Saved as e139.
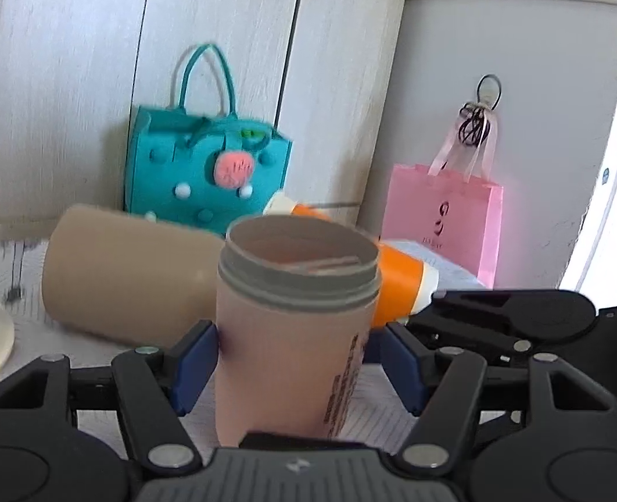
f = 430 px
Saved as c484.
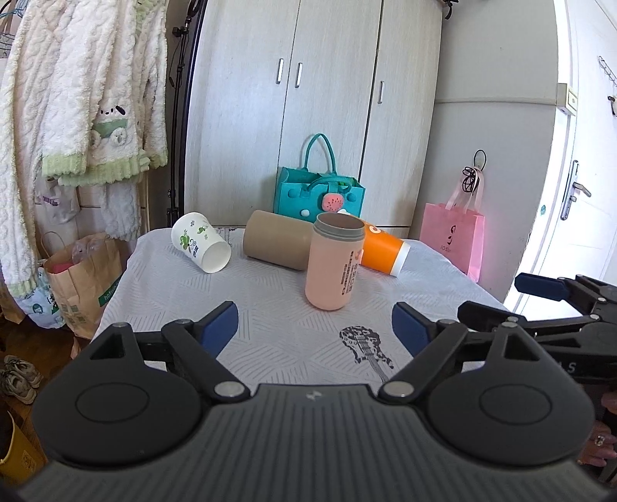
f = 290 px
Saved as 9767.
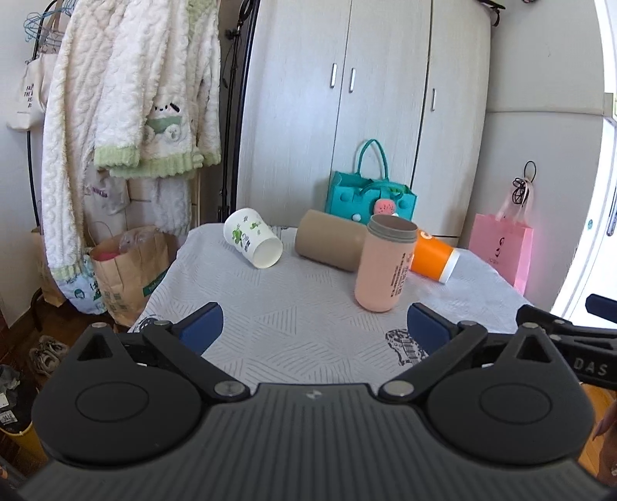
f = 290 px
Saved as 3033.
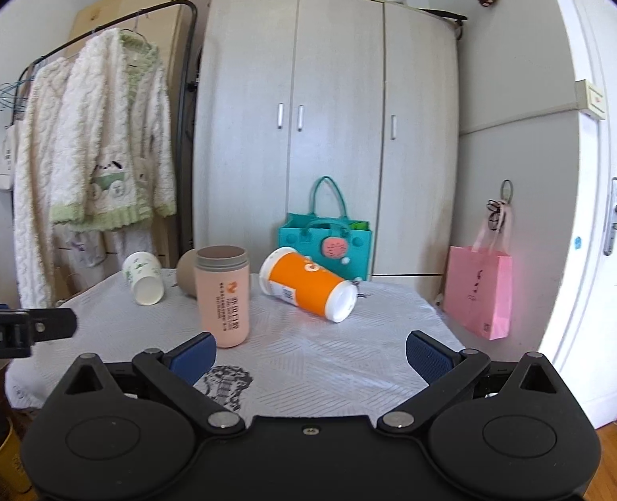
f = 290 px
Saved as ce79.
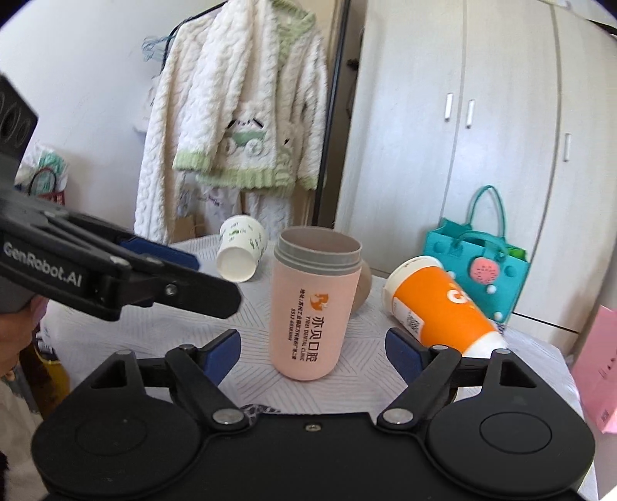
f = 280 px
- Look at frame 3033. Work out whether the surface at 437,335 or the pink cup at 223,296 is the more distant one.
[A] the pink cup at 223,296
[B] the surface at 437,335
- [B]
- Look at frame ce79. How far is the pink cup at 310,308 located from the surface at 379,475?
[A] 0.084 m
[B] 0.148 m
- [B]
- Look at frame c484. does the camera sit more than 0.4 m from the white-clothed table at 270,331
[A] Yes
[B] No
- [B]
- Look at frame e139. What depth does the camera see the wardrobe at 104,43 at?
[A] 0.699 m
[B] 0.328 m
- [A]
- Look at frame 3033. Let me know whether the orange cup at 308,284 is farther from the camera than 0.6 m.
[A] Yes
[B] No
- [B]
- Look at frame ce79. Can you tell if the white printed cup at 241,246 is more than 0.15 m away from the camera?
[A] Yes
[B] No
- [A]
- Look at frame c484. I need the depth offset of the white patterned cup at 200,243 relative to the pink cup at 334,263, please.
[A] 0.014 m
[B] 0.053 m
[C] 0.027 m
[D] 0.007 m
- [B]
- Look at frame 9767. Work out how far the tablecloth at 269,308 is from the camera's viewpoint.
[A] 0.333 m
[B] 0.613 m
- [A]
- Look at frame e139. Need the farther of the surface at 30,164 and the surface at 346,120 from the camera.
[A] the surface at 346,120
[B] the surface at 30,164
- [A]
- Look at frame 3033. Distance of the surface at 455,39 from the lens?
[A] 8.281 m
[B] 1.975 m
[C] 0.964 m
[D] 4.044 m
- [C]
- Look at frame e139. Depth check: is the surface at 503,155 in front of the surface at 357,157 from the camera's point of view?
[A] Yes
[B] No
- [A]
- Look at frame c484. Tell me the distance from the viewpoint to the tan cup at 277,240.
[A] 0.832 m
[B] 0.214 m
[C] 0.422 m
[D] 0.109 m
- [C]
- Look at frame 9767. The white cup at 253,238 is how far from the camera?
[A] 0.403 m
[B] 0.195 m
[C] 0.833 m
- [A]
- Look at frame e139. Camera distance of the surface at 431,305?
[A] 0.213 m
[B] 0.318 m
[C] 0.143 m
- [A]
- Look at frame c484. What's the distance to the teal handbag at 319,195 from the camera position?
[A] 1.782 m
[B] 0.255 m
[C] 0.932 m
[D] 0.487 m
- [C]
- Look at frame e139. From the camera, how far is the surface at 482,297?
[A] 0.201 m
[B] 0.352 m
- [A]
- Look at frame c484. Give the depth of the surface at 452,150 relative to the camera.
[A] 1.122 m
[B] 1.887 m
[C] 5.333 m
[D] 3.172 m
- [A]
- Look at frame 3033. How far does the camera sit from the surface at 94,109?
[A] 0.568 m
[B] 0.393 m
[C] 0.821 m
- [A]
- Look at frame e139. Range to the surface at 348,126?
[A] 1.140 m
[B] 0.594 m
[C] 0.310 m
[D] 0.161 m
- [A]
